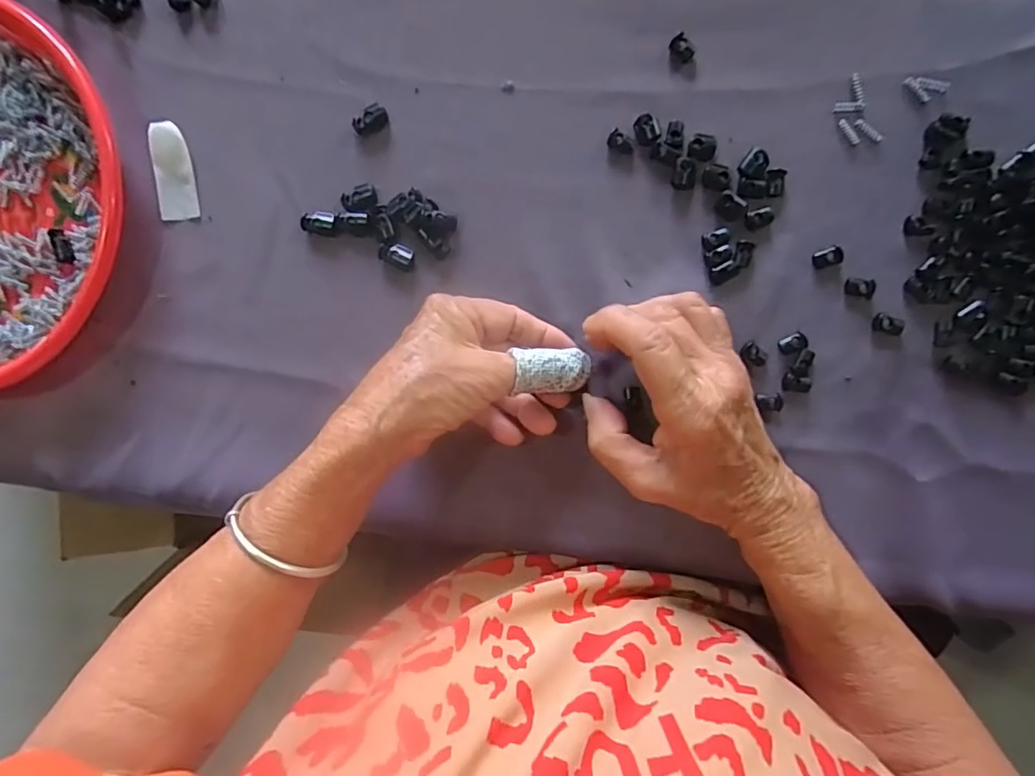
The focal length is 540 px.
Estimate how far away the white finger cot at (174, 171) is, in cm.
33.3
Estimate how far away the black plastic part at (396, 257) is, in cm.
32.2
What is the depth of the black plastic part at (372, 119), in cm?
31.7
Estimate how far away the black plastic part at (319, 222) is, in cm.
32.4
